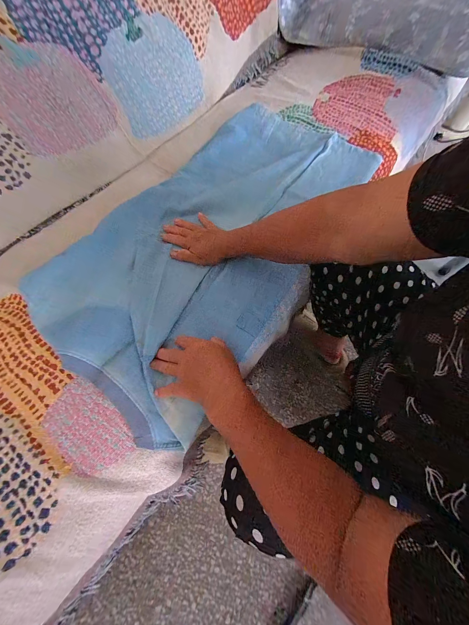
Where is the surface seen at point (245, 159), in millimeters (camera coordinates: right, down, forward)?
(28, -395, 587)

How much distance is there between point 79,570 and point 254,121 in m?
0.958

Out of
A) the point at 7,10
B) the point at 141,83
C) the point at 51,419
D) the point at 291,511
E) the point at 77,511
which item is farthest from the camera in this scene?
the point at 141,83

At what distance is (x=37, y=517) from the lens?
0.295 metres

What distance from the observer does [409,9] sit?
0.671m

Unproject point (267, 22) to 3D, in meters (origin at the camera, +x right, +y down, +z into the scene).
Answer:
(0.109, -0.951, 0.747)

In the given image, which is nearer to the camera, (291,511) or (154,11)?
(291,511)

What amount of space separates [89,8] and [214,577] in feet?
4.489

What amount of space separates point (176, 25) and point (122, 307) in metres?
0.773

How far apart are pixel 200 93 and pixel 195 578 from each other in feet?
4.477

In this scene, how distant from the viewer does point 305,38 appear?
0.797 m

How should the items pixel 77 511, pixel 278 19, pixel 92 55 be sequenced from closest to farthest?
pixel 77 511 < pixel 92 55 < pixel 278 19

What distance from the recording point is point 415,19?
0.664 metres

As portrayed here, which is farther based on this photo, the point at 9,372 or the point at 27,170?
the point at 27,170

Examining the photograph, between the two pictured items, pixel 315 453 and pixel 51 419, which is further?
pixel 51 419

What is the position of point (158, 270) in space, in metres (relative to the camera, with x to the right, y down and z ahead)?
(-0.146, -0.080, 0.439)

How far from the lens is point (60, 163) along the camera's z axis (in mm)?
530

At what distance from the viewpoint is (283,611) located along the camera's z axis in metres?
0.561

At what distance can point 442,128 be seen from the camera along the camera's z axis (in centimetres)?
119.4

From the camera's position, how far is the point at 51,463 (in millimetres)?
309

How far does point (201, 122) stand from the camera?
0.692 metres

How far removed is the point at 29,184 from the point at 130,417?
55.8cm

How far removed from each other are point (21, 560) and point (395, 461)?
0.502 meters
